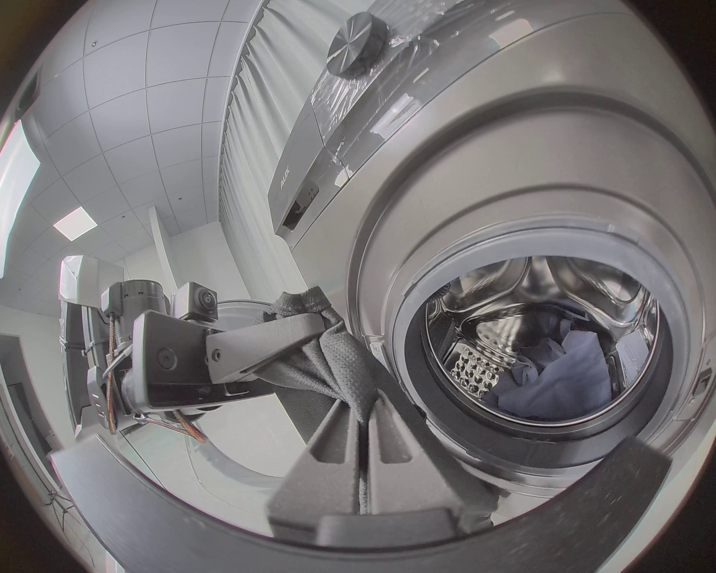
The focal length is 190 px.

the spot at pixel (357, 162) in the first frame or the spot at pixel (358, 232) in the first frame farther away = spot at pixel (358, 232) in the first frame
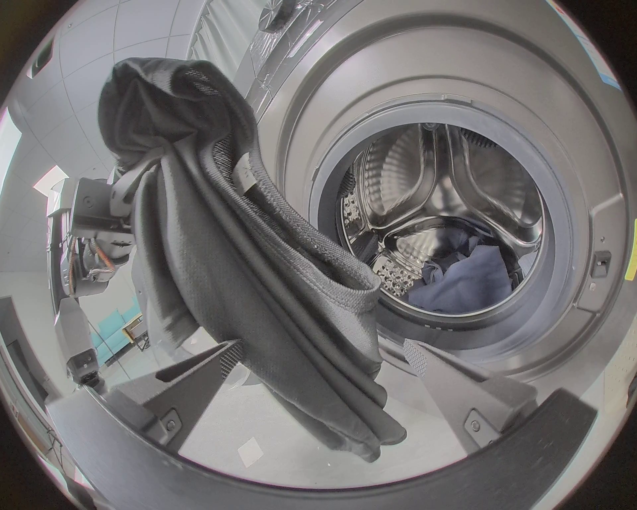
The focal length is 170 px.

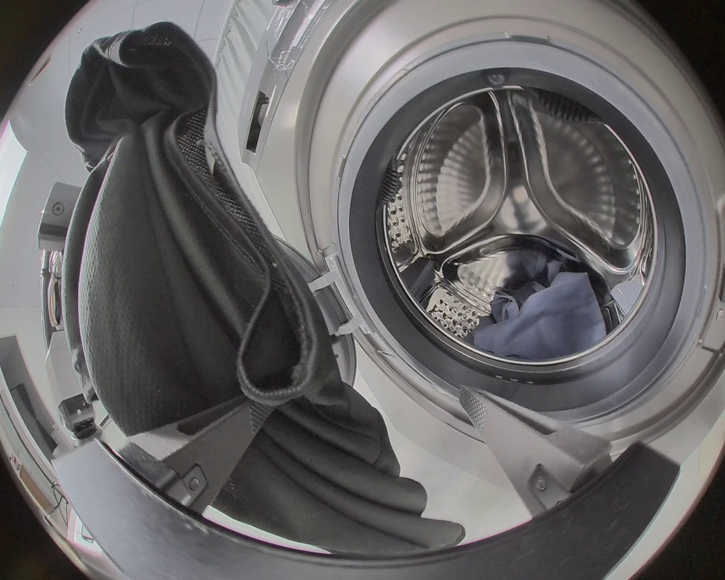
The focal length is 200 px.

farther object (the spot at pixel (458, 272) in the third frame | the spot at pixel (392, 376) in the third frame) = spot at pixel (458, 272) in the third frame
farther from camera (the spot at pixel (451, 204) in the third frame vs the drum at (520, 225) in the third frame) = spot at pixel (451, 204) in the third frame
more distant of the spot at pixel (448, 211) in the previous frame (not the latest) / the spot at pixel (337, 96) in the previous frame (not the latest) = spot at pixel (448, 211) in the previous frame (not the latest)
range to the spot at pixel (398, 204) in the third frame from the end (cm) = 15.5
